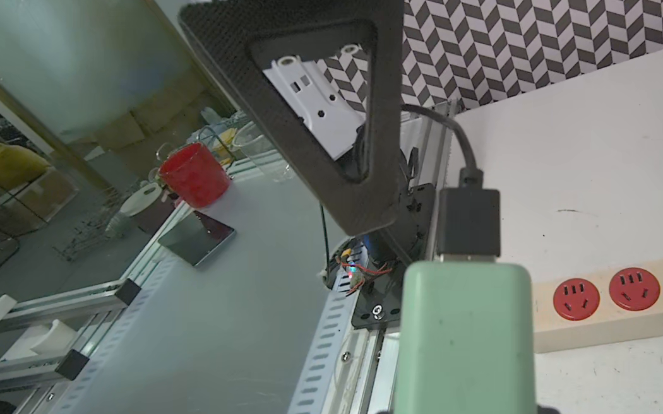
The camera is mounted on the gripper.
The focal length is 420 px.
Depth reading at the point at x=161, y=399?
A. 149 mm
B. 1052 mm
C. 286 mm
D. 548 mm
-> D. 548 mm
Looking at this photo, is the point at x=66, y=306 farther from the camera than the point at x=542, y=130?
A. No
B. Yes
-> B. Yes
Along the camera's depth axis, how much farther is the point at x=609, y=20 than the point at x=563, y=298?
A. 213 mm
B. 111 mm
C. 58 mm
-> A. 213 mm
How far is the point at x=378, y=118 from where the picture was taken?
A. 55 mm
B. 36 mm
C. 84 mm
D. 128 mm
-> D. 128 mm
Depth estimate for the point at x=645, y=324, please.
A. 265 mm
B. 132 mm
-> A. 265 mm
What's the length of the vector from the point at x=645, y=324 to the point at x=563, y=298?
A. 86 mm
B. 184 mm
C. 59 mm
D. 126 mm
-> C. 59 mm
